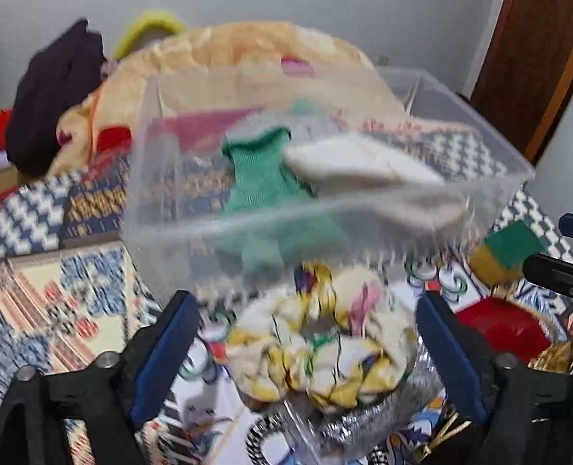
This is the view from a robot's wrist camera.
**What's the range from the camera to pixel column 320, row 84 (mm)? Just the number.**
256

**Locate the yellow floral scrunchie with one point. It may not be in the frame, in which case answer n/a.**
column 324, row 358

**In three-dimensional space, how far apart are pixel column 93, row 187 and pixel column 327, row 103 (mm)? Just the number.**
222

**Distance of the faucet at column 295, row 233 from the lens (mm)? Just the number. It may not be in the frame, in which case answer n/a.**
n/a

